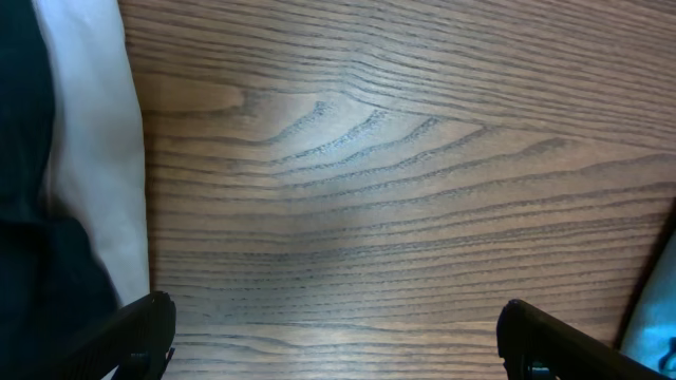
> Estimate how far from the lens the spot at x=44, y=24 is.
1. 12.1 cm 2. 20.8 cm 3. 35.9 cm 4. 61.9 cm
1.
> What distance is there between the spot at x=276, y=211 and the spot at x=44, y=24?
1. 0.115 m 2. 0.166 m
1.
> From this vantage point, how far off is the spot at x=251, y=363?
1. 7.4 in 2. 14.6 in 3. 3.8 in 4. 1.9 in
1.
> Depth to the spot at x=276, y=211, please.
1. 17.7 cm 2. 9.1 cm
1.
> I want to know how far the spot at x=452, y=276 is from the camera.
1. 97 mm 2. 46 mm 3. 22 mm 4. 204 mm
4.
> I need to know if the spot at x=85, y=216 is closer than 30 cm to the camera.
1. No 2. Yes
2.
